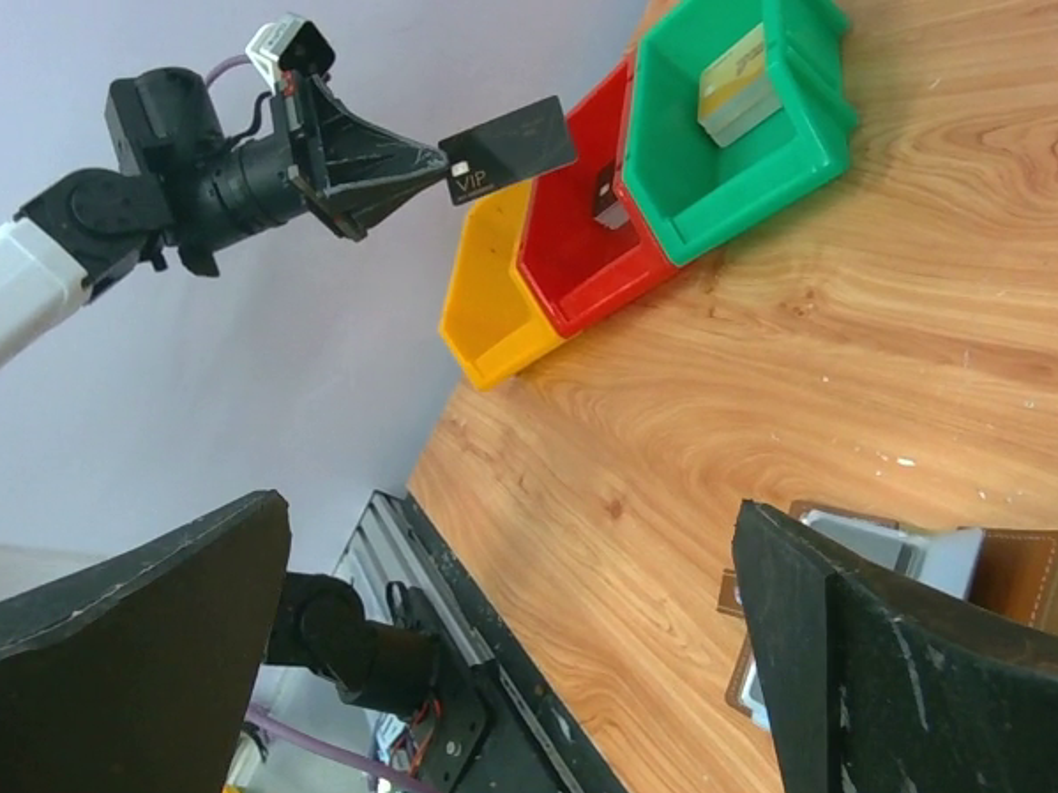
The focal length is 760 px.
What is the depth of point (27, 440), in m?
0.709
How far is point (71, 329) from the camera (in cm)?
69.9
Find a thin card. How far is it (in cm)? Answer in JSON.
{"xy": [511, 149], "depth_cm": 48.6}
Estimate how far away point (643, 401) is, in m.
0.514
